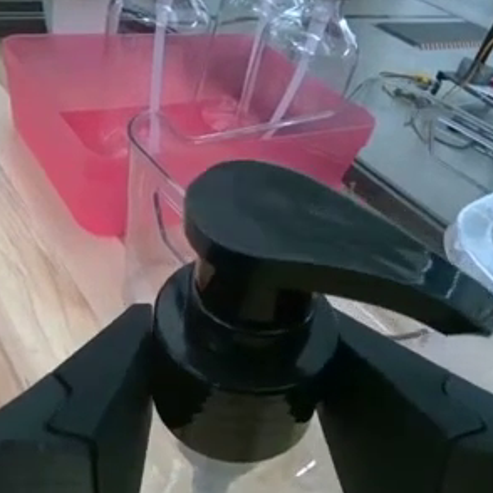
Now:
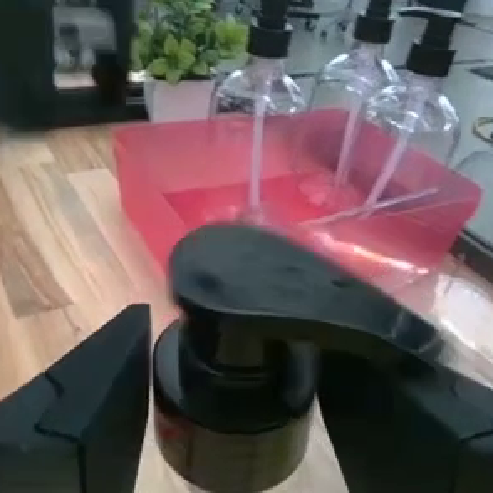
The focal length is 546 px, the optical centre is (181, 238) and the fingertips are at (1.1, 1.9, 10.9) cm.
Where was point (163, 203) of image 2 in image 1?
[61, 122]
